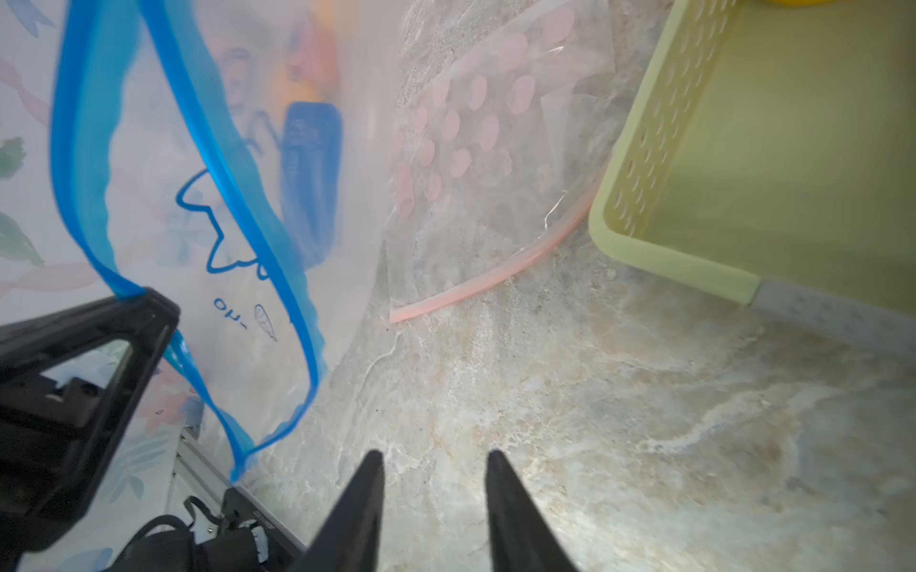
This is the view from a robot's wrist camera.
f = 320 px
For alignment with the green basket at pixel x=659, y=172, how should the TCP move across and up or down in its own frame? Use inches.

You'd move 5.3 inches right and 2.3 inches up.

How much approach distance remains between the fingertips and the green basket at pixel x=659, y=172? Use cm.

Approximately 14.3 centimetres.

